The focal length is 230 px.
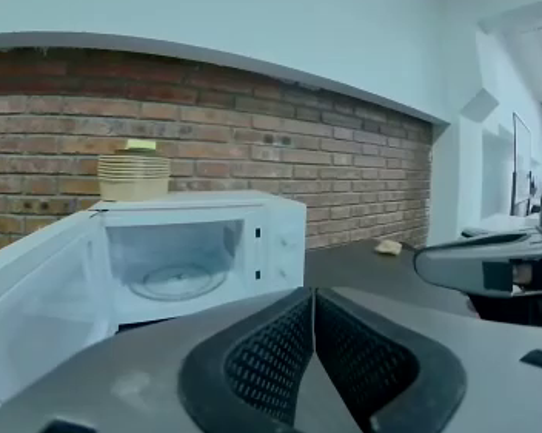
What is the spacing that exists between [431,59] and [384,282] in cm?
118.7

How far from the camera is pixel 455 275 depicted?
13.8 cm

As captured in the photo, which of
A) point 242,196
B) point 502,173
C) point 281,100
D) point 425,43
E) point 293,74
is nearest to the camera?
point 242,196

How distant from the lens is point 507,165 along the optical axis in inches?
58.61

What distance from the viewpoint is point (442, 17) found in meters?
0.871

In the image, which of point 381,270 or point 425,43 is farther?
point 425,43

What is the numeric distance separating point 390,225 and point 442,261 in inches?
42.13

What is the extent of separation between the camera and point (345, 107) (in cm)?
87.3

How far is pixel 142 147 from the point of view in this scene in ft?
1.496

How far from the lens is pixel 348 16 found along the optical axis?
652 mm

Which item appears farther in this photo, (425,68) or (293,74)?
(425,68)

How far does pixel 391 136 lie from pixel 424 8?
82.5 centimetres

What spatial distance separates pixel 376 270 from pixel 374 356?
0.722 meters

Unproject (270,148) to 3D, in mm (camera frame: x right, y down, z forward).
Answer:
(-6, -235, 789)

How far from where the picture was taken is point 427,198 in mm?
1207

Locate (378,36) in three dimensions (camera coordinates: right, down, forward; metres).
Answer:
(0.432, -0.748, 0.722)

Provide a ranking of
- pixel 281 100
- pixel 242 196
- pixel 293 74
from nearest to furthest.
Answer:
1. pixel 242 196
2. pixel 293 74
3. pixel 281 100

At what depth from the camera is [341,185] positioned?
93.4 centimetres

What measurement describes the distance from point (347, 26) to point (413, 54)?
0.445 metres

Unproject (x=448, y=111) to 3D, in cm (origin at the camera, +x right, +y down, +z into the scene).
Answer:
(101.2, -57.6, 100.2)

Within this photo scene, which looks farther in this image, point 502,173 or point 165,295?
point 502,173

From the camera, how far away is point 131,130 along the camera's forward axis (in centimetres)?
61.4

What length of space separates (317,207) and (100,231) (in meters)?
0.723
